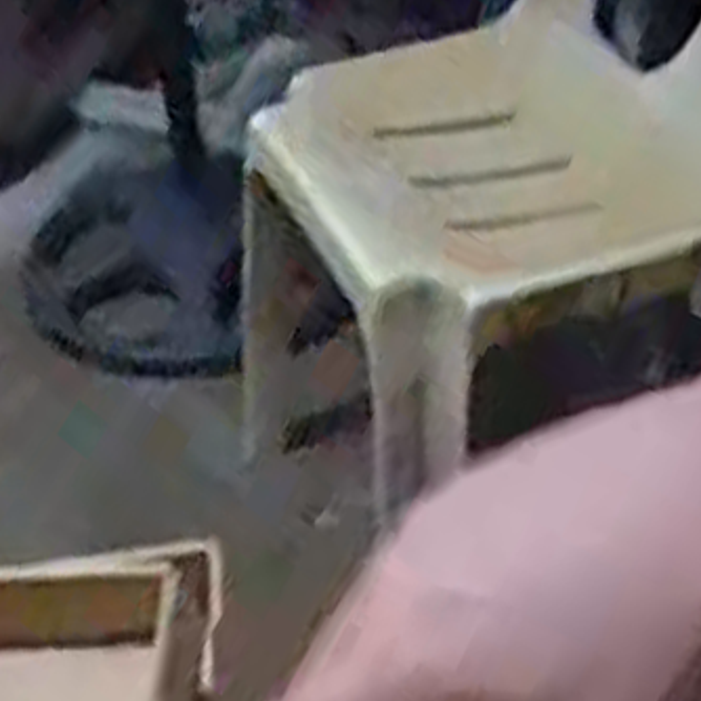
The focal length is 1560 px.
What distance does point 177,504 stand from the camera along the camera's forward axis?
1574 mm

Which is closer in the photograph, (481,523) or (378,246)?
(481,523)

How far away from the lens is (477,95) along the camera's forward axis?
123.1cm

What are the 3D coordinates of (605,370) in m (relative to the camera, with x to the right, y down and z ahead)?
(0.187, 0.015, 1.140)

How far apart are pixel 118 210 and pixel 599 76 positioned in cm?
73.1

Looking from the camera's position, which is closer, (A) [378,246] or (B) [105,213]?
(A) [378,246]

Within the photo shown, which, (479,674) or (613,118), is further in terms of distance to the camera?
(613,118)

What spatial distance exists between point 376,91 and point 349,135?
41 millimetres

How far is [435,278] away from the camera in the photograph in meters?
1.093

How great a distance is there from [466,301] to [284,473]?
49.9 centimetres

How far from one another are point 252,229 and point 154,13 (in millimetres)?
499

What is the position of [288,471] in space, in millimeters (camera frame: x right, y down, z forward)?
(-60, 117, 1515)

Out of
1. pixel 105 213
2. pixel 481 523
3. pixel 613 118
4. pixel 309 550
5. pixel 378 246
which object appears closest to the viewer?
pixel 481 523

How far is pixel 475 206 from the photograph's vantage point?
50.89 inches

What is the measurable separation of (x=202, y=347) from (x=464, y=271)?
0.638m

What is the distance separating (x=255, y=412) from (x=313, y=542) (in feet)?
0.461

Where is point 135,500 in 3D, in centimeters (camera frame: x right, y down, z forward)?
(-22.1, 15.4, 160.3)

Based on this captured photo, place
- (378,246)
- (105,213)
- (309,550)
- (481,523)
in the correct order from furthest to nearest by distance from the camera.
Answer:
(105,213) > (309,550) > (378,246) > (481,523)

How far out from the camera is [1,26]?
1.769 m

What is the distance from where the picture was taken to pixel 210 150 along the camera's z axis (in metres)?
1.826

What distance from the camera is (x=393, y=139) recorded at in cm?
124.1

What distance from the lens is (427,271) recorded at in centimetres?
108.9

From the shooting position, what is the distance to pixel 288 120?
47.07 inches
